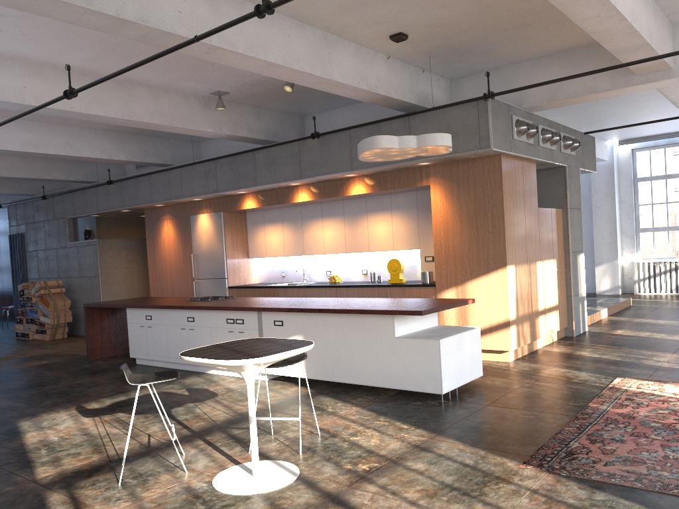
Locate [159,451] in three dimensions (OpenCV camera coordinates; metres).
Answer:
(-1.73, 1.56, 4.96)

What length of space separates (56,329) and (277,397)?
8.59 meters

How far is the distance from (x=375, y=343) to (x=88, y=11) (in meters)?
3.99

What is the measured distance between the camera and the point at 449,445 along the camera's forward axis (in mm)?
4679

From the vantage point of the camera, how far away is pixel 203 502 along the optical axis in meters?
3.88

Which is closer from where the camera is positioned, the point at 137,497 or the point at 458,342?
the point at 137,497

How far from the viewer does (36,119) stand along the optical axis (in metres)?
9.36

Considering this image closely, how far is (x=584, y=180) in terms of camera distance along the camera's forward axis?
52.4 ft

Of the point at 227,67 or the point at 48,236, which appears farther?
the point at 48,236

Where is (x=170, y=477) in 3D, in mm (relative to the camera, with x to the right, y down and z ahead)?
(-1436, 1560, 4355)

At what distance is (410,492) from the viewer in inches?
151

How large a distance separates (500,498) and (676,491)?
107cm

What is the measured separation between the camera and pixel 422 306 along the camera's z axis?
6179mm

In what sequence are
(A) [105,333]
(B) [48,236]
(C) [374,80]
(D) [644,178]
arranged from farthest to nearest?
(D) [644,178] > (B) [48,236] > (A) [105,333] > (C) [374,80]

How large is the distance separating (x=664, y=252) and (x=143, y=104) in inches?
504

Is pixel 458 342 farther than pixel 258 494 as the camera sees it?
Yes

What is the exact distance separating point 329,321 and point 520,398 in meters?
2.23

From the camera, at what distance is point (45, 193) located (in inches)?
595

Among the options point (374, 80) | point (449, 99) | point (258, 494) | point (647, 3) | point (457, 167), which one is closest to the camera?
point (258, 494)

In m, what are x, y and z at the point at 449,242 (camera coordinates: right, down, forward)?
(1.16, -0.34, 8.07)

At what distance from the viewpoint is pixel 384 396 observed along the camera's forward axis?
20.8ft

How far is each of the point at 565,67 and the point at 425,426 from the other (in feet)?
16.5

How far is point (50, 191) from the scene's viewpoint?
49.9ft
